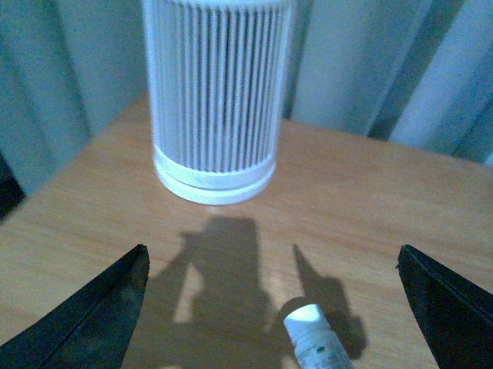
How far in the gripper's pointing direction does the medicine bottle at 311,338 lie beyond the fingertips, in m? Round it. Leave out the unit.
0.03
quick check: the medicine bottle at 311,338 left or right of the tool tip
right
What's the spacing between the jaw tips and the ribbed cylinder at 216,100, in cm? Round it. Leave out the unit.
15
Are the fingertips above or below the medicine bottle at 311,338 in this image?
above
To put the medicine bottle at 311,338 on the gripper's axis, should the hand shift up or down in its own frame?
down
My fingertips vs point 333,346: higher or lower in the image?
higher
